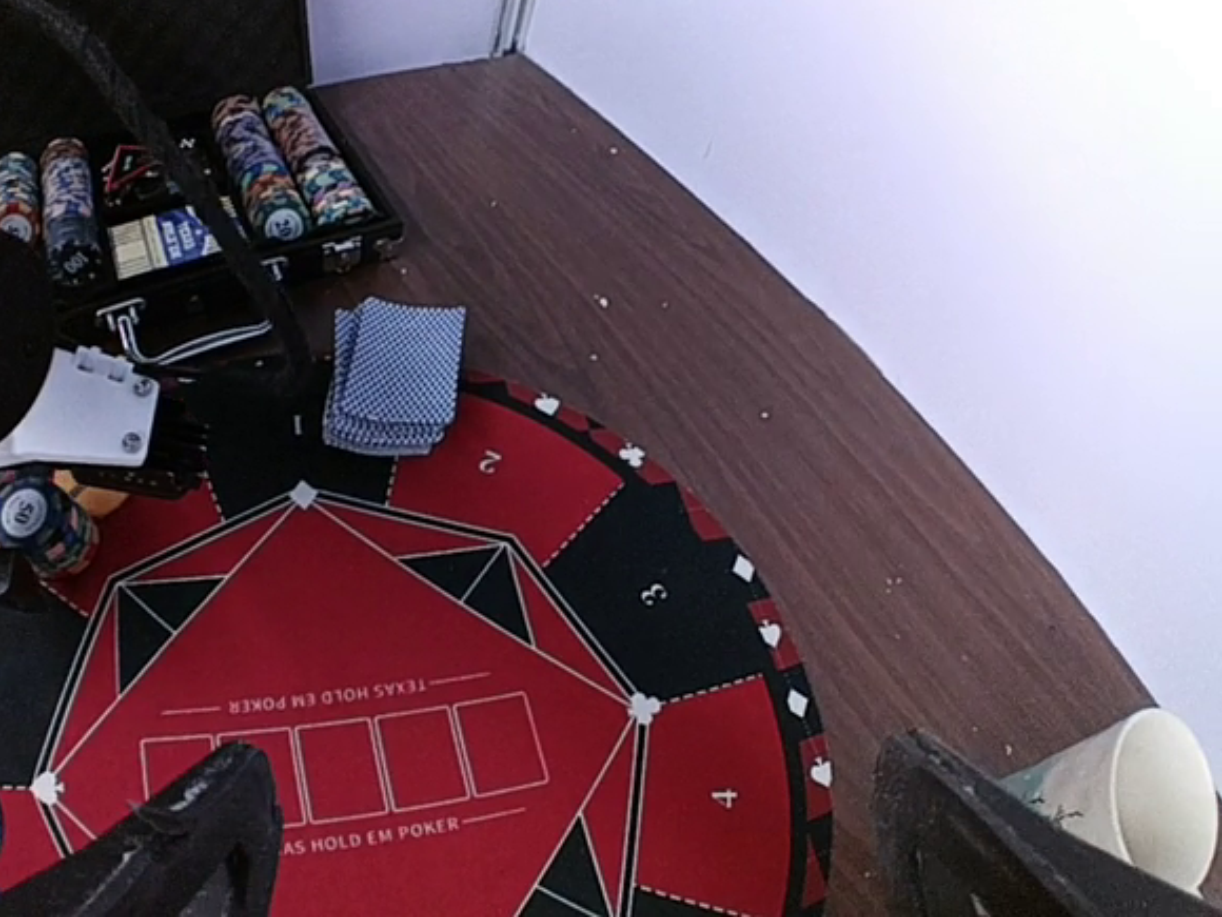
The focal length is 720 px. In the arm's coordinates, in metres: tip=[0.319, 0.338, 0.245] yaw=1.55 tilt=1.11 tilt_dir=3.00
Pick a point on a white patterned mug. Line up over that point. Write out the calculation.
White patterned mug: at (1132, 789)
Going straight down, the gripper lands at: (451, 861)
Error right in the image ≈ 0.319 m
Error up in the image ≈ -0.012 m (measured parallel to the ground, though from here the point appears above the landing spot)
Image right, in the arm's axes = (cos(yaw), sin(yaw)) = (cos(1.55), sin(1.55)) = (0.021, 1.000)
Image up, in the arm's axes = (-sin(yaw), cos(yaw)) = (-1.000, 0.021)
Move = error right × image right + error up × image up = 0.319 × (0.021, 1.000) + (-0.012) × (-1.000, 0.021) = (0.019, 0.319) m
Target = tip + move = (0.319, 0.338) + (0.019, 0.319) = (0.338, 0.657) m
Length of the move = √(0.019² + 0.319²) = 0.320 m
Lined up before the move (within 0.02 m)? 0.320 ≥ 0.02, so no
